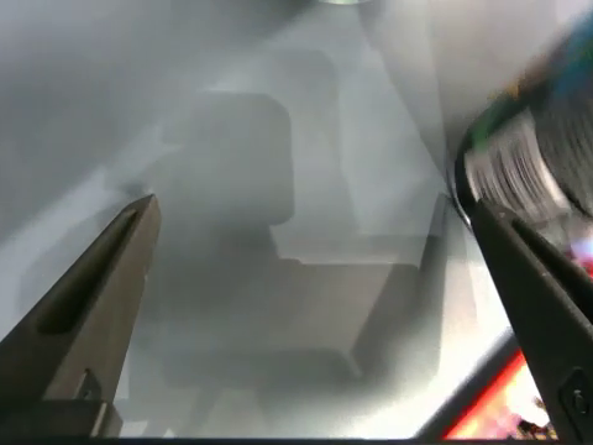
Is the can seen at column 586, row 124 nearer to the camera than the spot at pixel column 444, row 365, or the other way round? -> the can seen at column 586, row 124
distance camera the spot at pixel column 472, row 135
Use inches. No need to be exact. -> 5 in
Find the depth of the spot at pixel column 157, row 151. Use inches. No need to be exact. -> 6 in
